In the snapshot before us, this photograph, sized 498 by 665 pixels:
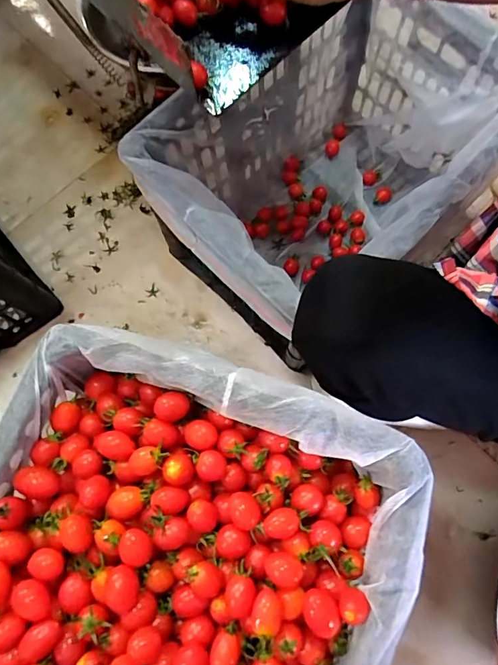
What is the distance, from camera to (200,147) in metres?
0.603

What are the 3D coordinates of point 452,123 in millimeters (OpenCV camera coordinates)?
(289, -297, 594)

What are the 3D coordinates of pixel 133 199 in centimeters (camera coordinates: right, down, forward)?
(-20.9, -24.2, 79.3)

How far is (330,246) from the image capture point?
2.424ft

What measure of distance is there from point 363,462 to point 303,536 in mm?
77

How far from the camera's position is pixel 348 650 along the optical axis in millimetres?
327

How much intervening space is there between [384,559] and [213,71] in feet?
1.543

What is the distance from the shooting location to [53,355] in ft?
1.190

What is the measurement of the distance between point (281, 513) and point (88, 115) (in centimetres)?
81.0

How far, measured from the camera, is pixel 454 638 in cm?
61.8

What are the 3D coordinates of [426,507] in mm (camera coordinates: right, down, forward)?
(139, 137, 329)

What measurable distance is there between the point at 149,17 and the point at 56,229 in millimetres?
519

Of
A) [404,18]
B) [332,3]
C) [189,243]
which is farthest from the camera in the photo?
[404,18]

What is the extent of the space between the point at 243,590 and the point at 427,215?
1.387ft

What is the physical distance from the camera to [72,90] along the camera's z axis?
2.800ft

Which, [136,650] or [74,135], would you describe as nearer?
[136,650]

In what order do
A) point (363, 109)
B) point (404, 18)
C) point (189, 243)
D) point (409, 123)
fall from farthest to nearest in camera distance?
point (363, 109) → point (409, 123) → point (404, 18) → point (189, 243)

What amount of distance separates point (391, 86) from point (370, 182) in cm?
15.1

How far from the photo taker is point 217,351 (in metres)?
0.741

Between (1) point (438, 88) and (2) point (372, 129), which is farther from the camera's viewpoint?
(2) point (372, 129)

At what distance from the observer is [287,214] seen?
754 millimetres

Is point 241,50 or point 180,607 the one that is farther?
point 241,50

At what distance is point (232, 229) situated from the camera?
0.511m
